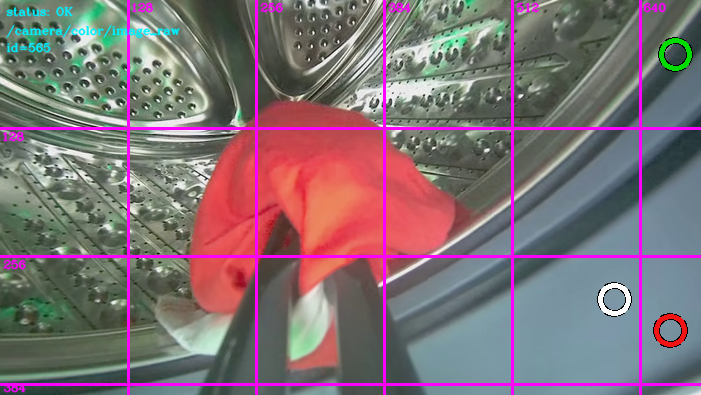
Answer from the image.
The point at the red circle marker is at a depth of 4.8in.
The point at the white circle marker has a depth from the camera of 5.4in.
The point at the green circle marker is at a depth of 5.0in.
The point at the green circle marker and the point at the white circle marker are 3.8in apart.
